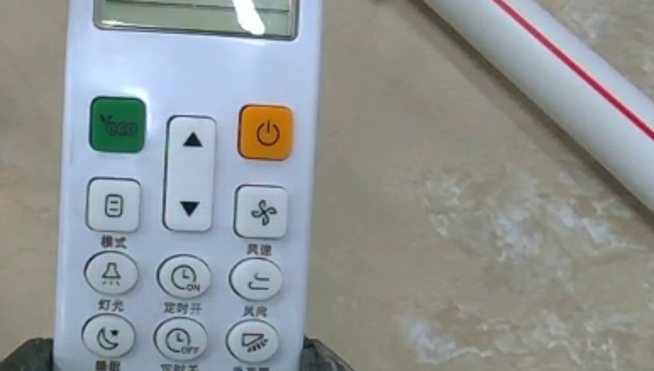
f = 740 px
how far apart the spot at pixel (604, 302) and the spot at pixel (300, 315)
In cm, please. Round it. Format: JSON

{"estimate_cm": 17}

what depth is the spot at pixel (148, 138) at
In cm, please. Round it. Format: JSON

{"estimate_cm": 13}

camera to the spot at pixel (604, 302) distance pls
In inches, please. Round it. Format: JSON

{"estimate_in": 11}

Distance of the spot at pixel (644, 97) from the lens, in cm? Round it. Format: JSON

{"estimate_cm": 27}

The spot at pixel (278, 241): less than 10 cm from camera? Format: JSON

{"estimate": false}

